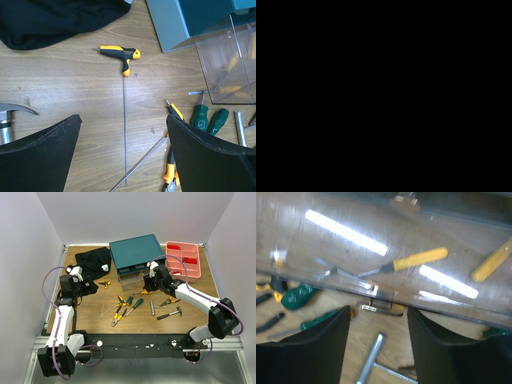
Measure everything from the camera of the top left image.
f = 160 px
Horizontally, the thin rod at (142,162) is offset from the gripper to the right.
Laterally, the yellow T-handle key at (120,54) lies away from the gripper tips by 0.8 cm to the left.
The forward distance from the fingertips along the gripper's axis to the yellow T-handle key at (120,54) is 16.5 cm.
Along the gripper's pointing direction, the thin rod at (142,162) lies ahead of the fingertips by 1.6 cm.
